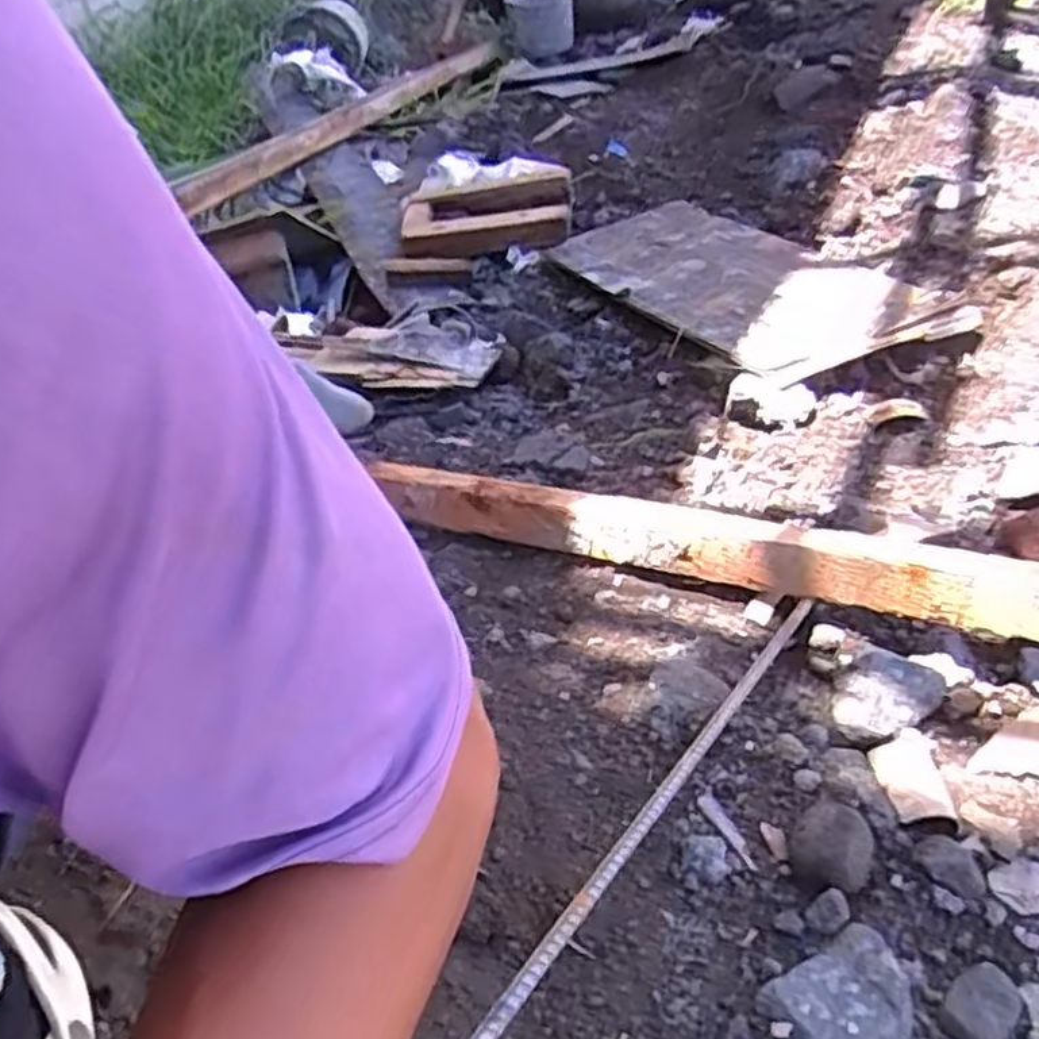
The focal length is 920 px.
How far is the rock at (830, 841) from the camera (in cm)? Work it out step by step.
Edge pixels: (830, 797), (830, 889)
Actual size ~ 5.6 cm
Size in pixels = 889 - 797 = 92 px
Distance = focal length * actual size / size in pixels = 920 * 5.6 / 92 = 56.0 cm
